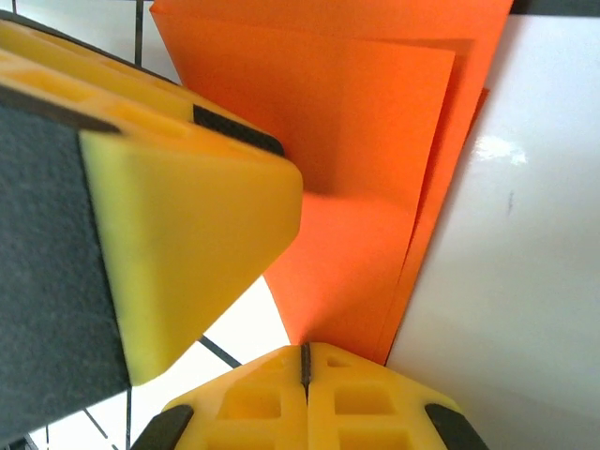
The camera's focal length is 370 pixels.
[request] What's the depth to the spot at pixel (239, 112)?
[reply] Approximately 9.2 cm.
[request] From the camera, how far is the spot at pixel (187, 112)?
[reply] Approximately 7.7 cm.
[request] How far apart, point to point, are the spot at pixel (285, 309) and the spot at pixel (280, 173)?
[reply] Approximately 4.5 cm.
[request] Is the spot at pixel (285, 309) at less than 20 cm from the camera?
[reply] Yes.
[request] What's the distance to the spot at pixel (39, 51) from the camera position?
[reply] Approximately 6.9 cm.
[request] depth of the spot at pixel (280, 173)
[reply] Approximately 6.3 cm.
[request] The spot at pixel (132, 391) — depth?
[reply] Approximately 15.9 cm.
